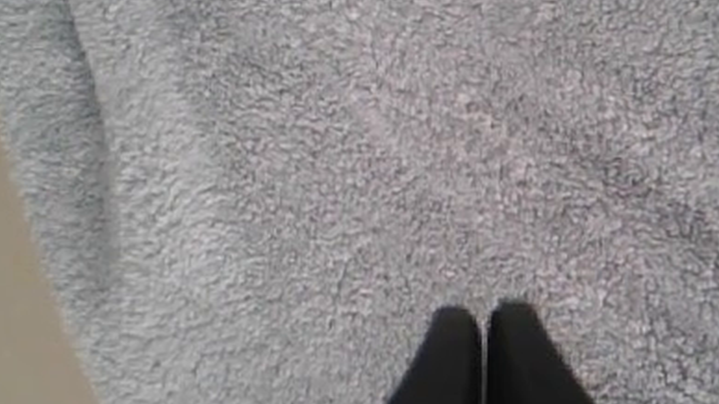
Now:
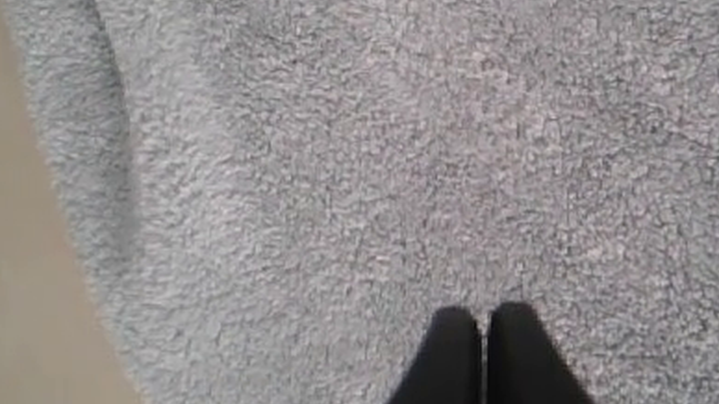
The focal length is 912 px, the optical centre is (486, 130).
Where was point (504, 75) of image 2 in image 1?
[488, 119]
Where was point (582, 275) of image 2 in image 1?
[563, 318]
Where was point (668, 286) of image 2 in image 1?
[649, 332]
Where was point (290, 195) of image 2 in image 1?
[273, 225]
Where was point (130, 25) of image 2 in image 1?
[112, 54]
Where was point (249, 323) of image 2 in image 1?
[229, 353]
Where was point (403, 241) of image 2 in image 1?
[386, 275]
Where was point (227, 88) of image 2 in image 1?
[211, 115]
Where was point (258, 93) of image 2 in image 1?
[244, 121]
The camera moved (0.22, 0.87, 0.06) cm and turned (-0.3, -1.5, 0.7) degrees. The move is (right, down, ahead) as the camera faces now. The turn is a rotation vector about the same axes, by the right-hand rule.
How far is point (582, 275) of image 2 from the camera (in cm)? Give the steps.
In image 1: (563, 318)
Lens distortion: small
With the camera's turn undone = (563, 318) rotated by (0.3, 1.5, -0.7) degrees = (589, 312)
Parallax in y = 312 - 275 = 37 px
Pixels from centre = 312 - 130 = 182 px
Depth = (focal length * move down - pixels from centre * move ahead) / parallax = (912 * 0.87 - 182 * 0.06) / 37 = (793.44 - 10.92) / 37 = 782.52 / 37 = 21.1 cm
